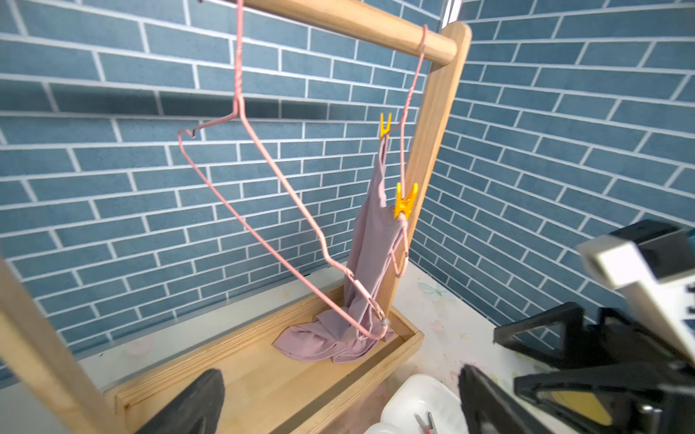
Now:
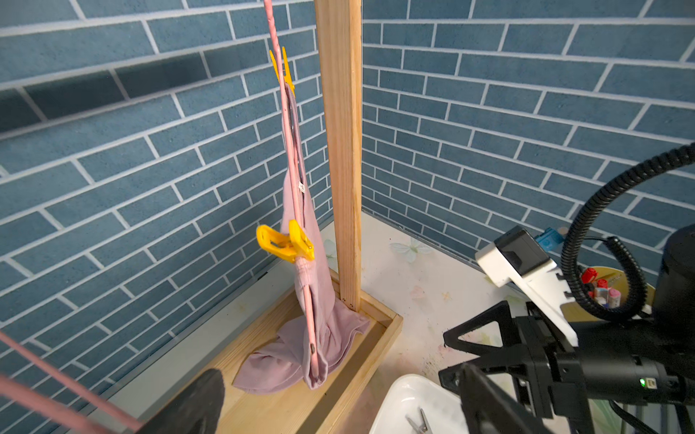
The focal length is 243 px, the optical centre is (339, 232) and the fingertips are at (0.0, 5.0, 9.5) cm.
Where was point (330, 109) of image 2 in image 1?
[414, 154]
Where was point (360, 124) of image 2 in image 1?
[432, 168]
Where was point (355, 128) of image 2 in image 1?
[428, 170]
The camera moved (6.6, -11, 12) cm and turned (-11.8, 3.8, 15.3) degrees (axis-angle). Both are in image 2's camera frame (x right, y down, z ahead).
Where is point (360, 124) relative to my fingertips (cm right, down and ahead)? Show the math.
Match in image 1: (432, 168)
Lens distortion: small
Corrected for the turn = (432, 168) rotated by (11.8, -3.8, -15.3) degrees = (393, 91)
Parallax in x = 393 − 360 = 33 px
Pixels from centre = 393 − 339 = 54 px
Depth = (focal length × move right − pixels from centre × move ahead) ÷ parallax = (243 × 6.6 − 54 × 12) ÷ 33 = (1603.8 − 648) ÷ 33 = 955.8 ÷ 33 = 29.0 cm
Right of the camera ≈ 2.4 cm
Down from the camera ≈ -12.0 cm
Offset = (right, down, depth) − fingertips = (2.4, -12.0, 29.0) − (0.0, 5.0, 9.5) = (2.4, -17.0, 19.5) cm
Between the fingers? no
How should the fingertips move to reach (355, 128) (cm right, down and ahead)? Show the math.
Match in image 1: (428, 170)
Lens distortion: small
Corrected for the turn = (428, 170) rotated by (11.8, -3.8, -15.3) degrees = (390, 94)
Parallax in x = 390 − 355 = 35 px
Pixels from centre = 390 − 339 = 51 px
Depth = (focal length × move right − pixels from centre × move ahead) ÷ parallax = (243 × 6.6 − 51 × 12) ÷ 35 = (1603.8 − 612) ÷ 35 = 991.8 ÷ 35 = 28.3 cm
Right of the camera ≈ 1.8 cm
Down from the camera ≈ -11.3 cm
Offset = (right, down, depth) − fingertips = (1.8, -11.3, 28.3) − (0.0, 5.0, 9.5) = (1.8, -16.3, 18.8) cm
Between the fingers? no
